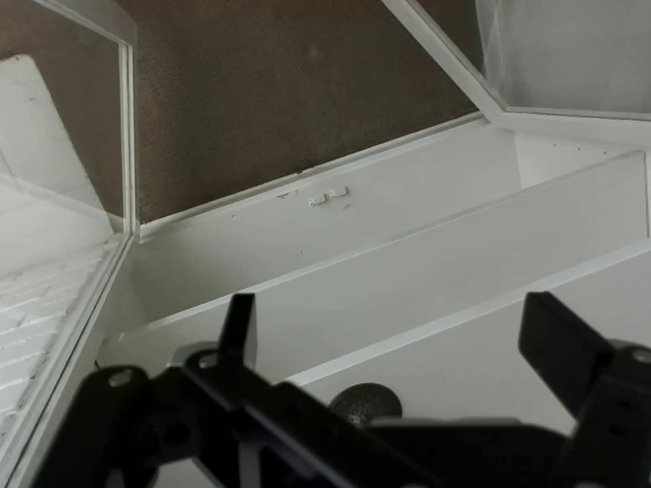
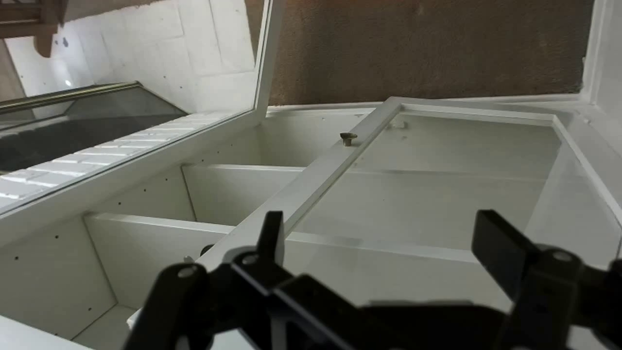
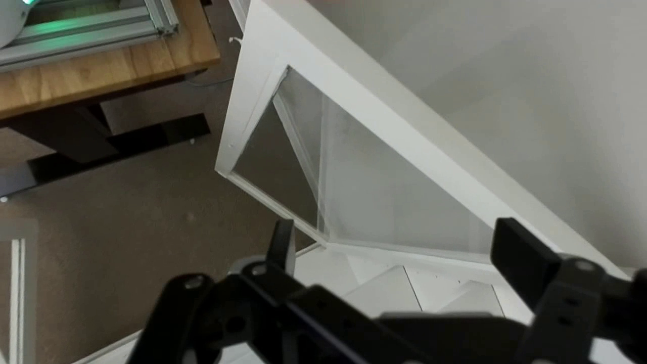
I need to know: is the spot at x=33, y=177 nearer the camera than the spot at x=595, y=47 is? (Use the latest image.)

No.

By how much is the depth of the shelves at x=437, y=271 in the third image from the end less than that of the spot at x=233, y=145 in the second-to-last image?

0.377 meters.

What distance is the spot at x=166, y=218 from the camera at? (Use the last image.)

1.273 meters.

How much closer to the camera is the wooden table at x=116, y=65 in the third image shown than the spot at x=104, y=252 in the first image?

0.553 meters.

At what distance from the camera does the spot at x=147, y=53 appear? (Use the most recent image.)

0.593 meters.

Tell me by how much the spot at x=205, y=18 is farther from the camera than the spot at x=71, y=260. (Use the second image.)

0.669 meters.

